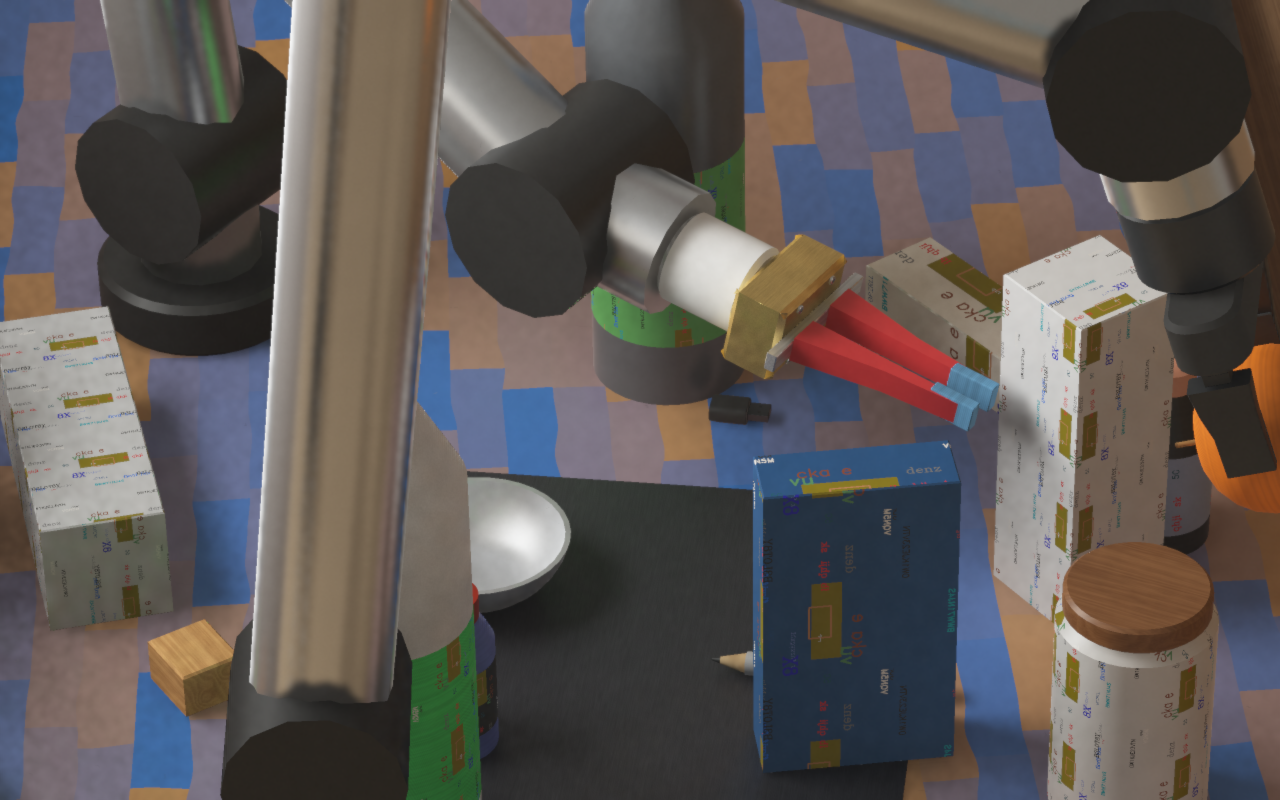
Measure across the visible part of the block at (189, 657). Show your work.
Real size ~ 4.5 cm
Opposite edges: (178, 629), (209, 707)
Size in pixels = sqrt((209 - 178)**2 + (707 - 629)**2) = 84 px
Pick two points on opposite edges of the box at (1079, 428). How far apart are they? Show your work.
Real size ~ 8.9 cm
Opposite edges: (999, 426), (1169, 432)
Size in pixels = sqrt((1169 - 999)**2 + (432 - 426)**2) = 170 px
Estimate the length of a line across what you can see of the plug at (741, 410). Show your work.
Real size ~ 3.4 cm
Opposite edges: (709, 407), (770, 413)
Size in pixels = sqrt((770 - 709)**2 + (413 - 407)**2) = 61 px
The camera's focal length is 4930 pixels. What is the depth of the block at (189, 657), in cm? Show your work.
Depth = focal length * real size / size in pixels = 4930 * 4.5 / 84 = 264.1 cm
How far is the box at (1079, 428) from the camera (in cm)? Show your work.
Depth = focal length * real size / size in pixels = 4930 * 8.9 / 170 = 258.1 cm
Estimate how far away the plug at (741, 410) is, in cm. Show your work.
Depth = focal length * real size / size in pixels = 4930 * 3.4 / 61 = 274.8 cm
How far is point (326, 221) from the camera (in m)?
2.07
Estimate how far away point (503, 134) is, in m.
2.62
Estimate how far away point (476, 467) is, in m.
2.76
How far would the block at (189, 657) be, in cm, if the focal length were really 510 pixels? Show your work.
Depth = focal length * real size / size in pixels = 510 * 4.5 / 84 = 27.3 cm
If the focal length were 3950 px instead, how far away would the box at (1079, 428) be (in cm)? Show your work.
Depth = focal length * real size / size in pixels = 3950 * 8.9 / 170 = 206.8 cm
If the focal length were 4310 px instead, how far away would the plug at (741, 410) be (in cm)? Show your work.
Depth = focal length * real size / size in pixels = 4310 * 3.4 / 61 = 240.2 cm
